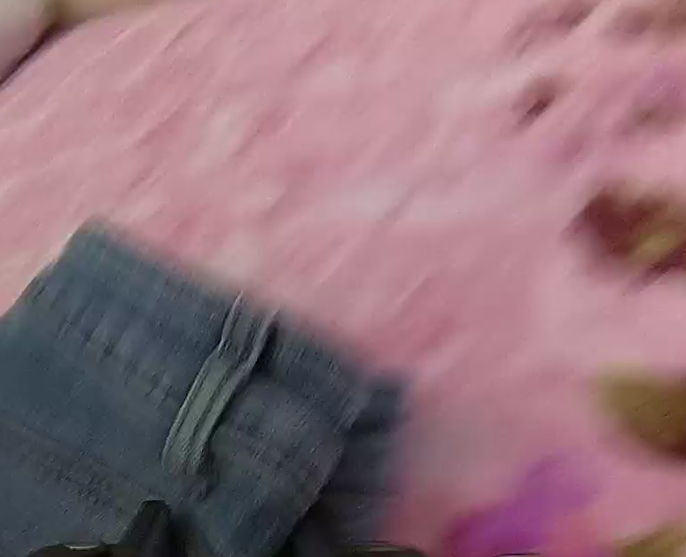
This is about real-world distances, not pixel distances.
line length the spot at (31, 141) to the spot at (317, 86): 33 cm.
the spot at (622, 92) observed depth: 23 cm.
3D distance between the spot at (551, 161) and the spot at (622, 92): 5 cm.
the spot at (317, 86) distance to camera: 36 cm.
more distant of the spot at (28, 369) / the spot at (31, 141): The spot at (31, 141).
the spot at (261, 365) z distance from camera: 14 cm.
the spot at (487, 290) camera range: 20 cm.
